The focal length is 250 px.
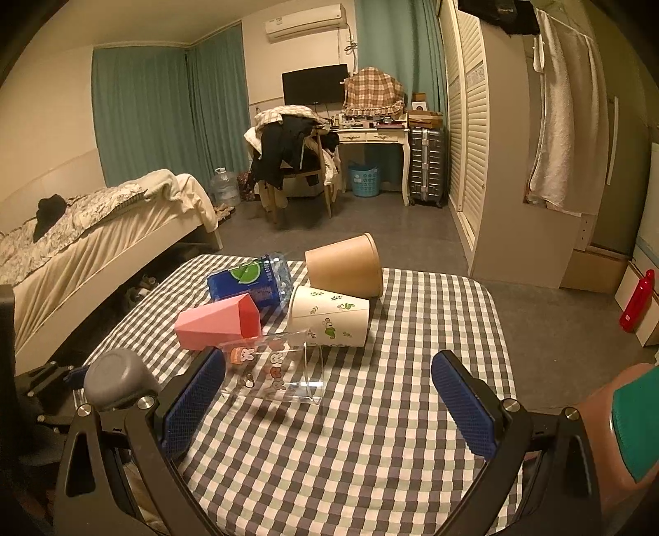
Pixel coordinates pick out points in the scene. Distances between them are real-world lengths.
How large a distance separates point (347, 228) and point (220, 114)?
2542mm

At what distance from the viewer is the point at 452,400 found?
0.274 feet

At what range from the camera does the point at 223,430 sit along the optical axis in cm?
19.2

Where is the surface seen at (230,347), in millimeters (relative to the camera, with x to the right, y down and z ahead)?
(-90, 64, 213)

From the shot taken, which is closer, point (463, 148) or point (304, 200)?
point (463, 148)

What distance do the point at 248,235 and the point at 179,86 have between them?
8.764ft

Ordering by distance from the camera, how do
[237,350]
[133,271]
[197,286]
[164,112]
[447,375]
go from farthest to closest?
[164,112] > [133,271] > [197,286] > [237,350] > [447,375]

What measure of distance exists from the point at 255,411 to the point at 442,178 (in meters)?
2.26

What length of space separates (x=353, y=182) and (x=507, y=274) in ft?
5.70

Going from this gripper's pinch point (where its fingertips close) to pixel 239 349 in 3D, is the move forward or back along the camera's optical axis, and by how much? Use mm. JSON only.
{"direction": "forward", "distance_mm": 79}

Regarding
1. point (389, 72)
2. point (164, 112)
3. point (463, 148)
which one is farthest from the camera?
point (164, 112)

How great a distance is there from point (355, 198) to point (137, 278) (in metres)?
1.97

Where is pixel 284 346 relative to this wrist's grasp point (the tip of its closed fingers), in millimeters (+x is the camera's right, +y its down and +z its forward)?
(-38, 21, 72)

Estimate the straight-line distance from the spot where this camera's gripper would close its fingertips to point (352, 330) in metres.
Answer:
0.12

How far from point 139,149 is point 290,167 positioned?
2.11 metres

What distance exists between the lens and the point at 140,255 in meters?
1.06

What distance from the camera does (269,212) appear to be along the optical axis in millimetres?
2072

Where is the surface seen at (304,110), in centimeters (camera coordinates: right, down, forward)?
(-17.6, -116.4, 149.4)

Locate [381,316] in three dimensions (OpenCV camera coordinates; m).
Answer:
(0.065, 0.049, 0.314)

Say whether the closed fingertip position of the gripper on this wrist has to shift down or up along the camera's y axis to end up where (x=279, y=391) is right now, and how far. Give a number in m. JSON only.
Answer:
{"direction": "down", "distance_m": 0.057}

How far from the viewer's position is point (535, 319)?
87.8 cm

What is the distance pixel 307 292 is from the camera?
0.852ft

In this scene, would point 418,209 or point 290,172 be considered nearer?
point 290,172

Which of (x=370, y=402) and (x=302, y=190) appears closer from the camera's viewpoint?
(x=370, y=402)

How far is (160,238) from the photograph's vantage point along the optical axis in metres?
1.17

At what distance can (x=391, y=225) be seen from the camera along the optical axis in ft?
5.96

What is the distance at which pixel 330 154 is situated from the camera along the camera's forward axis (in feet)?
5.82
